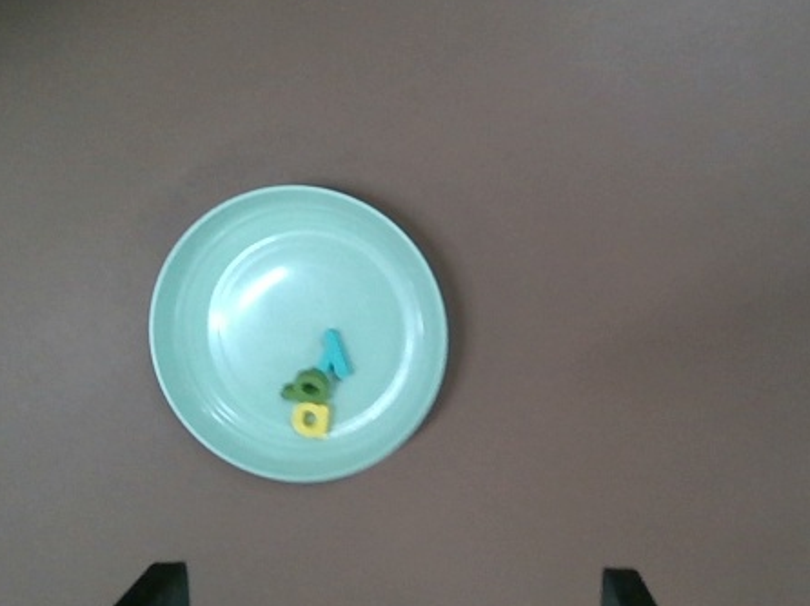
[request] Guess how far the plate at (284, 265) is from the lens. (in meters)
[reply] around 0.476 m
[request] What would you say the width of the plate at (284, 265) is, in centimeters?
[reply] around 19.7 cm
